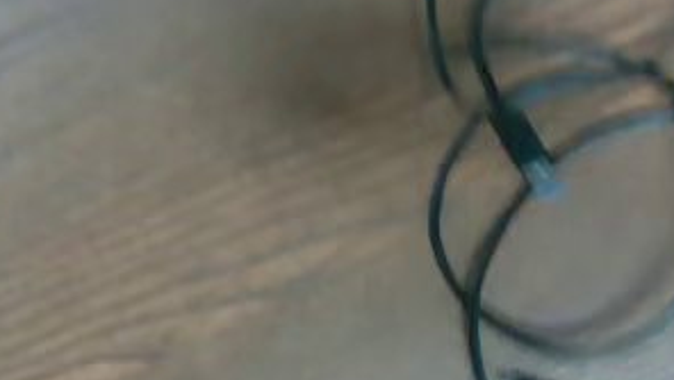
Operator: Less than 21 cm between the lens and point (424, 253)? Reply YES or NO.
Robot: NO
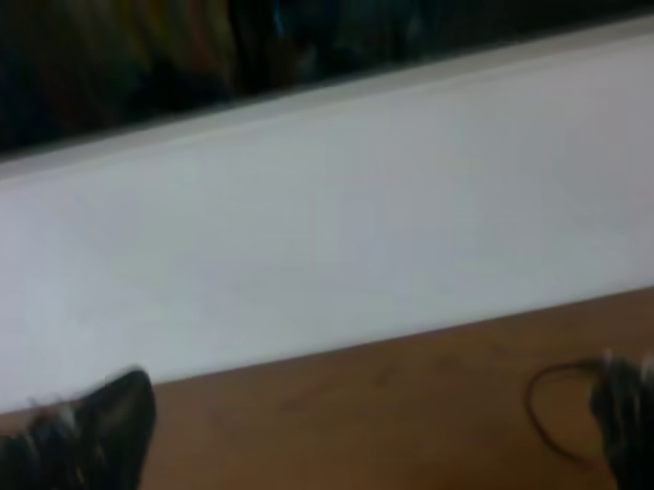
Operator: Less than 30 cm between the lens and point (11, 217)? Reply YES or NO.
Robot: NO
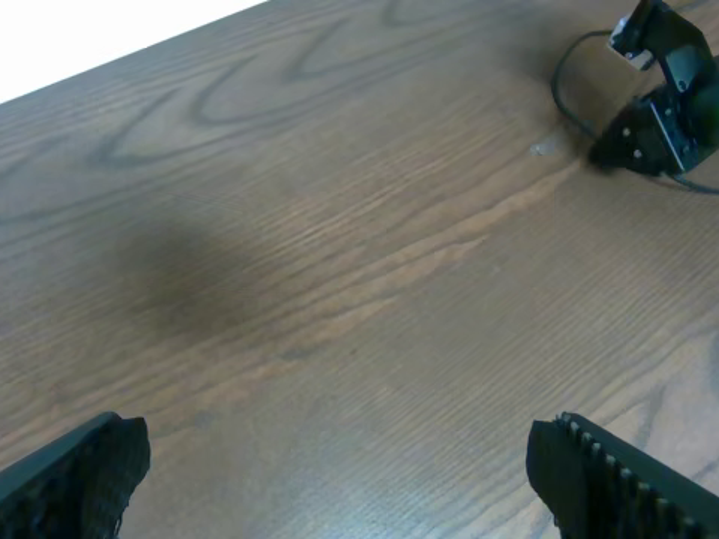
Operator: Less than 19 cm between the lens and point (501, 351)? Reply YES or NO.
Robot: NO
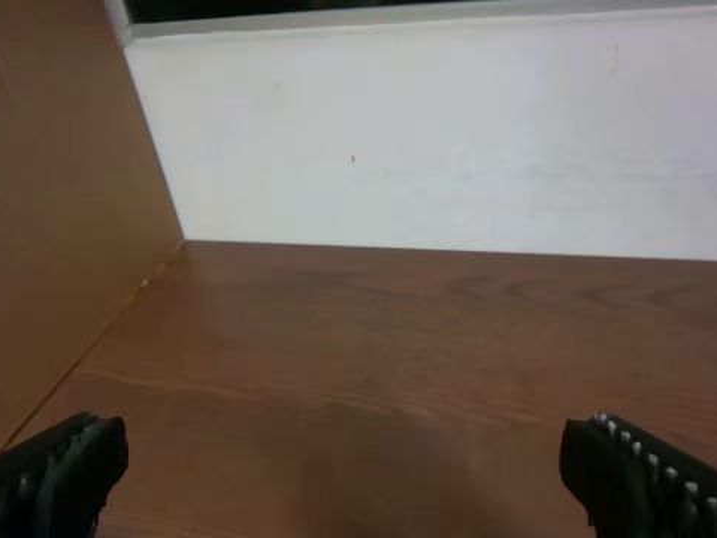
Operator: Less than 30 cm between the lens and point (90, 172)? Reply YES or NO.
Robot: NO
